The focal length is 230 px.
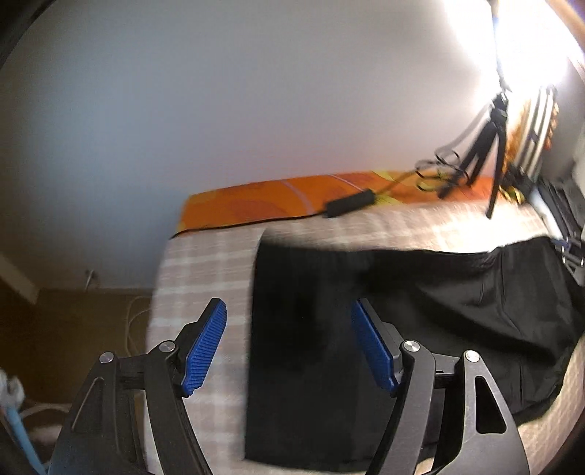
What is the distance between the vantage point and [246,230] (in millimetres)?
304

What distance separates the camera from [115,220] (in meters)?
0.392

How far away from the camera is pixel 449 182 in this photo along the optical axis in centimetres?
29.0

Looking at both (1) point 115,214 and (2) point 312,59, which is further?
(1) point 115,214

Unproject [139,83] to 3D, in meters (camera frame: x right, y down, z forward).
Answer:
(-0.198, -0.210, 0.192)

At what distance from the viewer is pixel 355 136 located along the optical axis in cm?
30.7

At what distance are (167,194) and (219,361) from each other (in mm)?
308

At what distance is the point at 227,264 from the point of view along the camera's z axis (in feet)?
0.894

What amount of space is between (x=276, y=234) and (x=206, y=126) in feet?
0.608

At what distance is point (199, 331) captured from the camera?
82 mm

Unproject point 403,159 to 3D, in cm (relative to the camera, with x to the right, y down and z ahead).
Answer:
(19.6, -14.3, 33.5)

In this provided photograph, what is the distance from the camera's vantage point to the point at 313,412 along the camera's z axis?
160 millimetres

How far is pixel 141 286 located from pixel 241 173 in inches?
21.33

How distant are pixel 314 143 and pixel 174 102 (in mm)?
214

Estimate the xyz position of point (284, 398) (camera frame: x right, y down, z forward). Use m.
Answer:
(-0.005, 0.142, 0.170)

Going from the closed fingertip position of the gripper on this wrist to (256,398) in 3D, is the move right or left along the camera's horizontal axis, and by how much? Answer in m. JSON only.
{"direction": "left", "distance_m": 0.030}

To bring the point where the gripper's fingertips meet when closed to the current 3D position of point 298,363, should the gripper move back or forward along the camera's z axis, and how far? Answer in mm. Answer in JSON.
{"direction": "forward", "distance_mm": 63}

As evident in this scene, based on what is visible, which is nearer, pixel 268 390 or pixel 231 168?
pixel 268 390

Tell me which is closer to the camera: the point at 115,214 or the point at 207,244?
the point at 207,244

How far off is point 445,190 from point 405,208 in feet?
0.292

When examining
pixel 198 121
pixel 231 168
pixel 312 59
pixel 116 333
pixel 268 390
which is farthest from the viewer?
pixel 116 333

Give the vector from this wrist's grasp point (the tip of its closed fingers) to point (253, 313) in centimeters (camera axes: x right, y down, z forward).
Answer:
(-3.9, 4.1, 10.1)

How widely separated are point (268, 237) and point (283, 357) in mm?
152

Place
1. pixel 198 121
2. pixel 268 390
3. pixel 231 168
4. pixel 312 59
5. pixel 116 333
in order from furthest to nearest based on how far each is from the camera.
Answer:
pixel 116 333 > pixel 231 168 > pixel 198 121 > pixel 312 59 > pixel 268 390

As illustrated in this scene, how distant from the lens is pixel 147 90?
20.4 centimetres

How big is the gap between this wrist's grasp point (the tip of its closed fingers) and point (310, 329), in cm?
10.0

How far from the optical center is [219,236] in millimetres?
301
